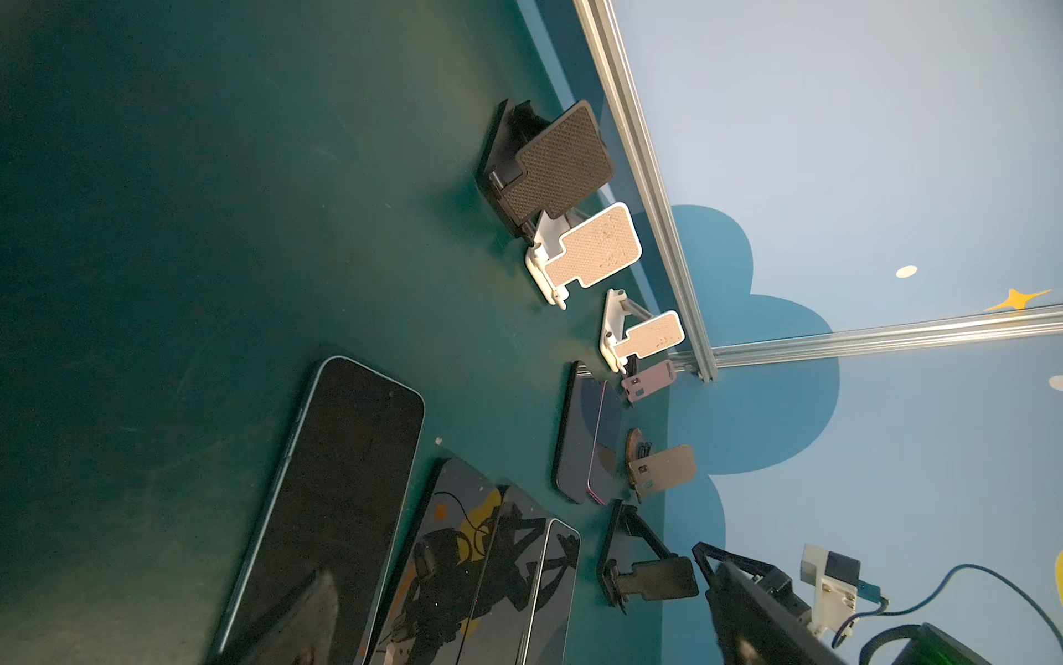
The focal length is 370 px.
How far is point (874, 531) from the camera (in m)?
0.631
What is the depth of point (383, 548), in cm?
20.8
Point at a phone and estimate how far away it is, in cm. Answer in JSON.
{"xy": [334, 504], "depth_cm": 18.8}
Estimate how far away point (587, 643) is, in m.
0.413
